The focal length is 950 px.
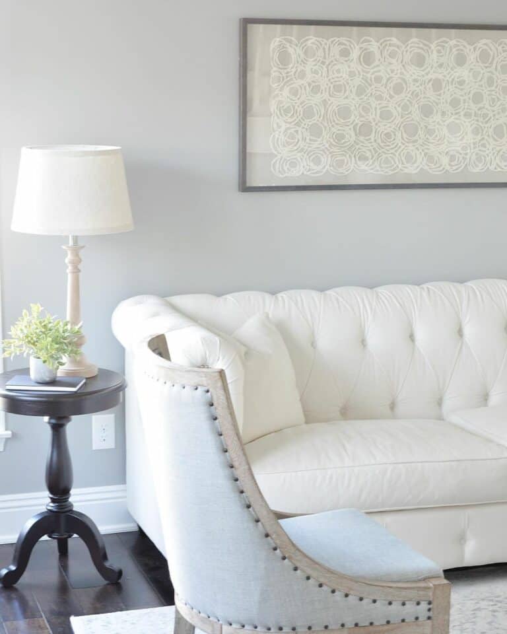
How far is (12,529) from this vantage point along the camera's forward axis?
3.38 meters

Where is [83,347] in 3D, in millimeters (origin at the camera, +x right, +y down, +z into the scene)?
(-604, 107, 3385)

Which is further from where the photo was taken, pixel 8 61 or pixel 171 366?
pixel 8 61

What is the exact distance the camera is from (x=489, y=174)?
375cm

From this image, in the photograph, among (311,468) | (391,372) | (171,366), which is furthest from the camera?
(391,372)

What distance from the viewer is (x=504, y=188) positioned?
3.81 meters

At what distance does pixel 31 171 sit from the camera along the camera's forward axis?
288cm

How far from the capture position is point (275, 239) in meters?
3.57

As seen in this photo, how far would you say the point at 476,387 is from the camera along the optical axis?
3.50m

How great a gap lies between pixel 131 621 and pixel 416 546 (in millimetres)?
885

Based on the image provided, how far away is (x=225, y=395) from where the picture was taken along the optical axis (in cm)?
175

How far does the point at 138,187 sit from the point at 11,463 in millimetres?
1077

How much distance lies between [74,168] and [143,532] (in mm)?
1366

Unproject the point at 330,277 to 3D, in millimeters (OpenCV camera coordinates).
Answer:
(294, -150, 3645)

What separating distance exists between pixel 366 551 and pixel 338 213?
5.86 feet

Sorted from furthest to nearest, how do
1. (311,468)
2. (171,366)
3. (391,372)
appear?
(391,372) > (311,468) > (171,366)

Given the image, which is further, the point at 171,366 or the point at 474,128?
the point at 474,128

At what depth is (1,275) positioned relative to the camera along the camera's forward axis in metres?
3.27

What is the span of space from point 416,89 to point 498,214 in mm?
621

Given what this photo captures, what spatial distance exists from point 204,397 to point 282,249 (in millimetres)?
1874

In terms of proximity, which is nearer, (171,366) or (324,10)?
(171,366)

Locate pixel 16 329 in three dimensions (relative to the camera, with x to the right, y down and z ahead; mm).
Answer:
(-711, 39, 2861)

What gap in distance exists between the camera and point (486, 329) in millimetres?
3543
